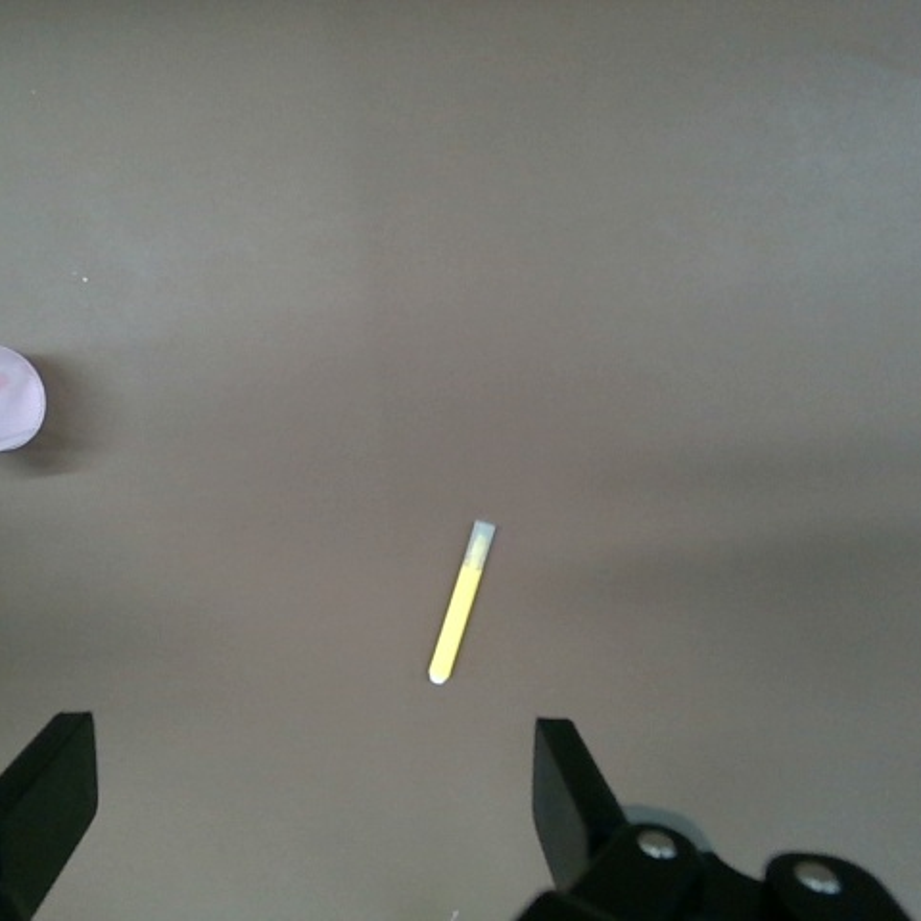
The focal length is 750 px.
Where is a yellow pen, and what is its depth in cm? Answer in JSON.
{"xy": [459, 605], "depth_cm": 57.1}
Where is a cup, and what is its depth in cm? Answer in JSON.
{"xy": [4, 400], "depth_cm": 51.9}
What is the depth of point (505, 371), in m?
0.540
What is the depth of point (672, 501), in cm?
54.6
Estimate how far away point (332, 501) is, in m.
0.570
